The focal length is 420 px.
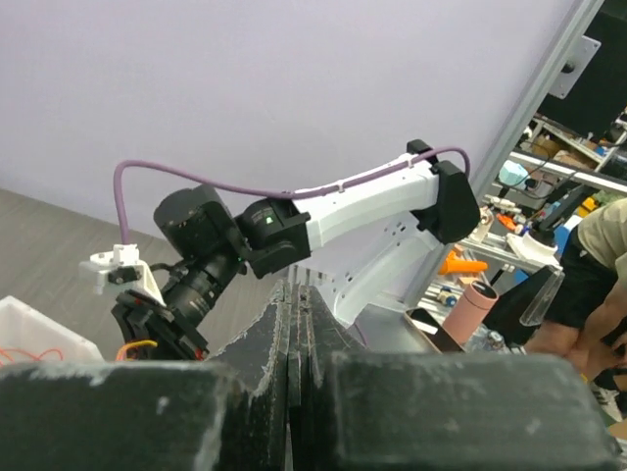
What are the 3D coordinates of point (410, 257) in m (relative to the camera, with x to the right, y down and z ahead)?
(0.140, 0.032, 0.614)

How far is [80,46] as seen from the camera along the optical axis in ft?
2.475

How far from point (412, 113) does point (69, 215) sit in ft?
2.336

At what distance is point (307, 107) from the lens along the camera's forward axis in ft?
2.605

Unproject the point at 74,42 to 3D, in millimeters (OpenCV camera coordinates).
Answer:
(-432, -349, 751)

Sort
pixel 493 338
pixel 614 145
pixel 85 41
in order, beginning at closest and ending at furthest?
pixel 85 41
pixel 493 338
pixel 614 145

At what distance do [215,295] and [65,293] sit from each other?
0.366 meters

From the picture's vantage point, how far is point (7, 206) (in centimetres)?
80.7

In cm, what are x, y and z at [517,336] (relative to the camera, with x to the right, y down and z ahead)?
(47.8, 23.5, 99.7)

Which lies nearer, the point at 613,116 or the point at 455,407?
the point at 455,407

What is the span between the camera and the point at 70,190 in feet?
2.914

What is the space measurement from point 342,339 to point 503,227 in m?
1.576

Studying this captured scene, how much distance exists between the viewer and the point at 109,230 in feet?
2.810

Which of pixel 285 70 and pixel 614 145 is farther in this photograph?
pixel 614 145

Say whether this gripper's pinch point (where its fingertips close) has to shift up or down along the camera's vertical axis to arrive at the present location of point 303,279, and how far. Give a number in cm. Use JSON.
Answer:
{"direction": "down", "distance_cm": 7.9}

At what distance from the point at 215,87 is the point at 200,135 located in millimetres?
99

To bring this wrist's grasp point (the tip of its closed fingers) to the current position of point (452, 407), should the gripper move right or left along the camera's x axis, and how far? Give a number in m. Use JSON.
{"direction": "right", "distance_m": 0.017}

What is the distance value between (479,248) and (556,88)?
604mm

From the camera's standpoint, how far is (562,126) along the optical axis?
2.994 feet

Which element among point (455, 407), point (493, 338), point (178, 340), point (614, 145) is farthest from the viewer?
point (614, 145)

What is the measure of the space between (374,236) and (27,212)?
0.709 m

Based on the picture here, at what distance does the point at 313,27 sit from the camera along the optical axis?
0.727m

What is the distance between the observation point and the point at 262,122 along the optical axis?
0.811 metres

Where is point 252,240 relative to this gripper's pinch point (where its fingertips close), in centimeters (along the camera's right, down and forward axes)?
(-6.4, -1.3, 33.8)

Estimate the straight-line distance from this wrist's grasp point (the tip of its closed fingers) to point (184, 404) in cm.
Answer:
11.8

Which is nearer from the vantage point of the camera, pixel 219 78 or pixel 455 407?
pixel 455 407

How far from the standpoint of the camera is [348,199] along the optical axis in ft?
1.658
